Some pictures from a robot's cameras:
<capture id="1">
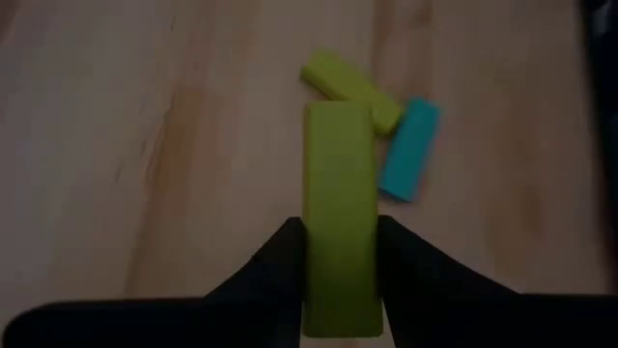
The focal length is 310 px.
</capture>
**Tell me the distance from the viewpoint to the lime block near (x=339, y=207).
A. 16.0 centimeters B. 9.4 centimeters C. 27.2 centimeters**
B. 9.4 centimeters

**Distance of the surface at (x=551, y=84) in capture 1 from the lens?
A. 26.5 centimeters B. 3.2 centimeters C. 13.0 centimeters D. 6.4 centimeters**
A. 26.5 centimeters

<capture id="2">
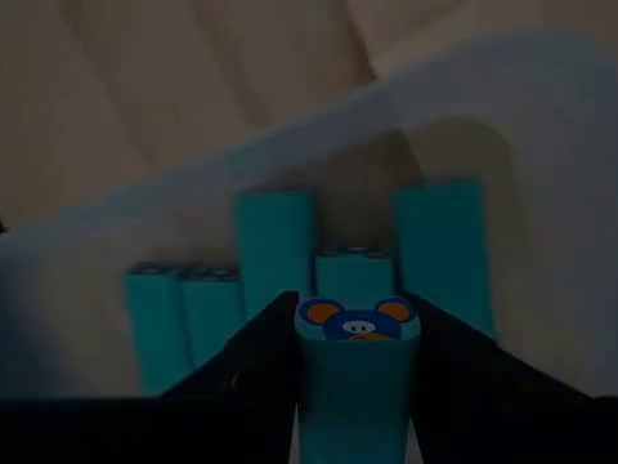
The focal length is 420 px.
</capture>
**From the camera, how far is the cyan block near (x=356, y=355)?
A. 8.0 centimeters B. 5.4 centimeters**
A. 8.0 centimeters

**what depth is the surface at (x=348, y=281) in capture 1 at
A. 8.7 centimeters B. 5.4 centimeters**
A. 8.7 centimeters

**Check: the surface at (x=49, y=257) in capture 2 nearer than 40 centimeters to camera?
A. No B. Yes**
B. Yes

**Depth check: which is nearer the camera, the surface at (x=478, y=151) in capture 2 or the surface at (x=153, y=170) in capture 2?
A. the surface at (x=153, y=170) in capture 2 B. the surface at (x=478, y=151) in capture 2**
B. the surface at (x=478, y=151) in capture 2

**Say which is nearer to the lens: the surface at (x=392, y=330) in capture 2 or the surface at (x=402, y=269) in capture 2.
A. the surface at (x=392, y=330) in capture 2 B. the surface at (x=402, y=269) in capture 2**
A. the surface at (x=392, y=330) in capture 2

